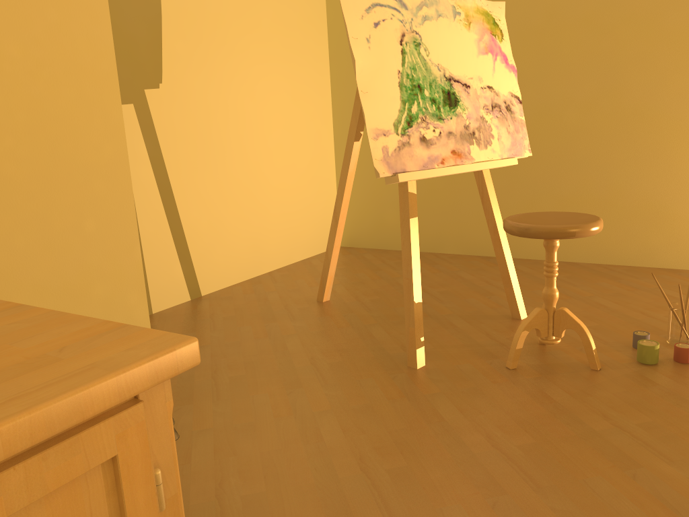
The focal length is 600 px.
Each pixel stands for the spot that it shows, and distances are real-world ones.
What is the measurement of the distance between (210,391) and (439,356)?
899 mm

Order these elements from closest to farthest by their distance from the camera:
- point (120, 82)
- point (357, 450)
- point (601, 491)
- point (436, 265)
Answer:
point (601, 491), point (357, 450), point (120, 82), point (436, 265)

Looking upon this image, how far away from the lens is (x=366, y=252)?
4462mm

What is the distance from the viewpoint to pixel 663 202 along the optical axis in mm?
3462

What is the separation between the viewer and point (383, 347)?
8.27 feet

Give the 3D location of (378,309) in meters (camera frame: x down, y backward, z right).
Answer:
(0.26, -3.04, 0.17)

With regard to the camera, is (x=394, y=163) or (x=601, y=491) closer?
(x=601, y=491)

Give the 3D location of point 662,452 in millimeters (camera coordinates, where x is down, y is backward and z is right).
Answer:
(531, -1631, 869)

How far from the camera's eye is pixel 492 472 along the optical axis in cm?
158

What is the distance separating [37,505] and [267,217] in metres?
3.51

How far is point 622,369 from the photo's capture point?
2.18m

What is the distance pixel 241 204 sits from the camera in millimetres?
3725

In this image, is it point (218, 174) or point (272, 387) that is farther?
point (218, 174)

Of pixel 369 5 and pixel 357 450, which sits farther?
pixel 369 5

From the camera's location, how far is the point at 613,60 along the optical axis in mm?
3444

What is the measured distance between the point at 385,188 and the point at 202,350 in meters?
2.22

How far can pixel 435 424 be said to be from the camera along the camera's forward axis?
6.08ft

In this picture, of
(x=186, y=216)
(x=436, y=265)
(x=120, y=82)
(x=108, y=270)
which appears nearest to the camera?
(x=108, y=270)

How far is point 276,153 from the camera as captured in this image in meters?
3.98

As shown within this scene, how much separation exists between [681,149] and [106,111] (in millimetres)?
3191

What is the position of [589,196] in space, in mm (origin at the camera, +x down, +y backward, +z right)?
(-383, -3669, 1504)

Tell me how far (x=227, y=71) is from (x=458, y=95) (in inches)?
64.8

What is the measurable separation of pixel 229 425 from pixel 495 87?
71.7 inches
